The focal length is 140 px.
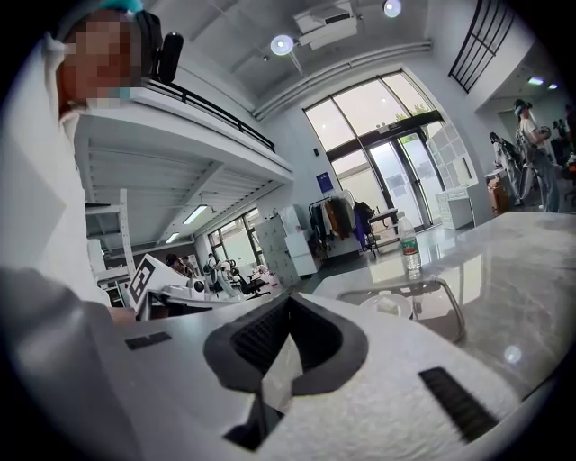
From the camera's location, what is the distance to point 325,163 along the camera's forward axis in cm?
309.2

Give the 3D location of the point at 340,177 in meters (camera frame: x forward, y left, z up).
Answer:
(3.269, -1.304, 1.208)

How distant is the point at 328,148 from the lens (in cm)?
325.1

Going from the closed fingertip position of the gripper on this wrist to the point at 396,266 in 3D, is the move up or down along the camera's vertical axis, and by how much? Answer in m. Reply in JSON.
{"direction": "down", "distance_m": 0.133}

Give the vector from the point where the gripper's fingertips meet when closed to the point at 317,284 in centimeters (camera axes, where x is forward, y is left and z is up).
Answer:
(226.1, -51.2, -105.3)

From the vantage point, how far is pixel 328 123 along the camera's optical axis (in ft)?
10.43

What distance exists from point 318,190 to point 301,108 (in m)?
2.58

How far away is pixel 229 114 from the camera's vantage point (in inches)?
83.76

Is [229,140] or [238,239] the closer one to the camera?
[229,140]

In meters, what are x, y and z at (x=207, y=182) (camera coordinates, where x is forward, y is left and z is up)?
(2.152, 1.484, 0.760)

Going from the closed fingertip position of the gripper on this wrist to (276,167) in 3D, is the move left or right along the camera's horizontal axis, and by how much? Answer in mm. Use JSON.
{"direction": "left", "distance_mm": 290}

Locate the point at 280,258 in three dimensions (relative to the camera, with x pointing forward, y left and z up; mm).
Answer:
(3319, 244, -859)

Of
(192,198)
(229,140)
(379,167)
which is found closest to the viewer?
(229,140)

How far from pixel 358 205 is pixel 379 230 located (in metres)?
0.81

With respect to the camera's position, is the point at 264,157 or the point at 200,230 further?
the point at 200,230

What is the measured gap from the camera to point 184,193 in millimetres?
2448

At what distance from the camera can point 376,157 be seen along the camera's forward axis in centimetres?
285.4

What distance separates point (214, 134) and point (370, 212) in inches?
119.19

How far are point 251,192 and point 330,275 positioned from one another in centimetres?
313.8

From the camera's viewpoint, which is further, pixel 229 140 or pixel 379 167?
pixel 379 167

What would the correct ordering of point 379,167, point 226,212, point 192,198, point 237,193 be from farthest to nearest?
1. point 226,212
2. point 237,193
3. point 379,167
4. point 192,198

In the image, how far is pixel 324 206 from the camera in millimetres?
2763

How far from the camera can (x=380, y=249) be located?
264.1 centimetres

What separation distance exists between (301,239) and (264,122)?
391.4 centimetres

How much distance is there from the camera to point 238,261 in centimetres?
413.5

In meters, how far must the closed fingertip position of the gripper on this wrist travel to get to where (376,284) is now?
0.51

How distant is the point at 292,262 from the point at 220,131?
291.3 centimetres
